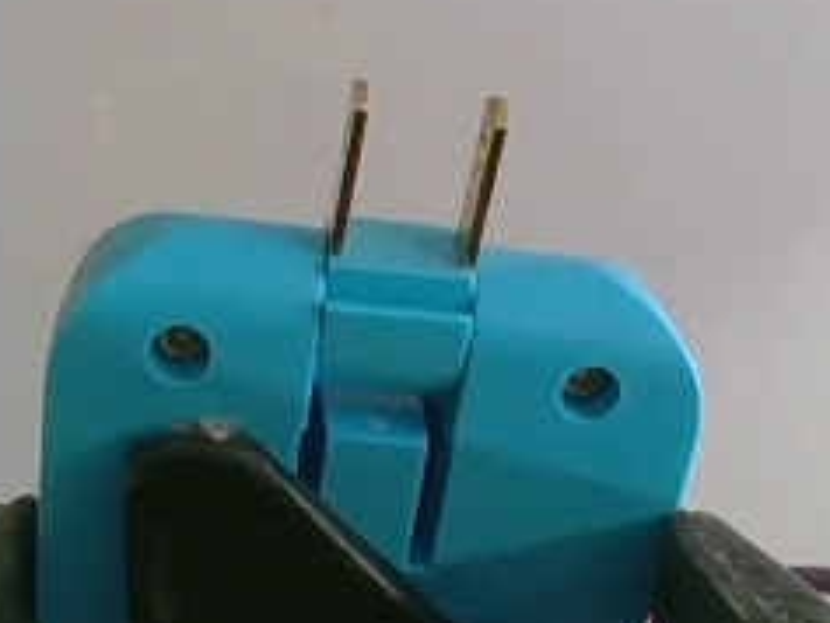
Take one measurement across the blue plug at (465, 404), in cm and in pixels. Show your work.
Actual size ~ 6.3 cm
Edges: (43, 404), (698, 404)
Apparent size = 698 - 43 = 655 px
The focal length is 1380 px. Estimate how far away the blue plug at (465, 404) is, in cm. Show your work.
Distance = focal length * actual size / apparent size = 1380 * 6.3 / 655 = 13.3 cm
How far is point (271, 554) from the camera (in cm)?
12.9
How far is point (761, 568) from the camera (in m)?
0.12
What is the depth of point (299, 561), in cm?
12.9
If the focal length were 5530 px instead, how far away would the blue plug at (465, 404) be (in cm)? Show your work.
Distance = focal length * actual size / apparent size = 5530 * 6.3 / 655 = 53.2 cm
